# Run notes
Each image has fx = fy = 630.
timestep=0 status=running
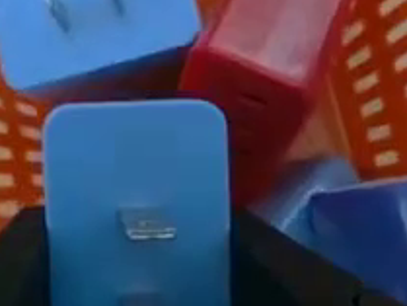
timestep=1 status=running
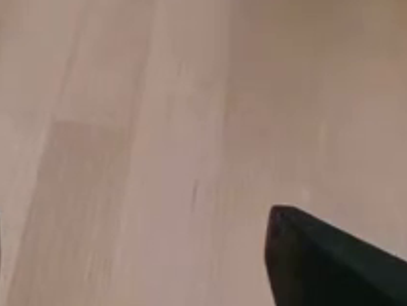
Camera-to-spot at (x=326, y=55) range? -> 38.7cm
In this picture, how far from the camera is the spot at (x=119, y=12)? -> 39.1cm
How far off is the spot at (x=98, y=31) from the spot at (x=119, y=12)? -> 2.1cm
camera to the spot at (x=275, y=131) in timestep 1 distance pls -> 35.6cm
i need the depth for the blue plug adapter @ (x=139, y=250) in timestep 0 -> 9.4cm
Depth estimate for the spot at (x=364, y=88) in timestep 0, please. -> 17.8cm
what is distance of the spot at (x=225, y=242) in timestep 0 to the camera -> 9.7cm
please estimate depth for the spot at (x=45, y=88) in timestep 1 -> 35.6cm
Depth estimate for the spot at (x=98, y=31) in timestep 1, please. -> 38.1cm
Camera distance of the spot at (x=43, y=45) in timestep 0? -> 13.9cm
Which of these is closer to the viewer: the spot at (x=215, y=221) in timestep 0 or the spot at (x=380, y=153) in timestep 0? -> the spot at (x=215, y=221) in timestep 0
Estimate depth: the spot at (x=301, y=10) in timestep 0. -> 13.1cm
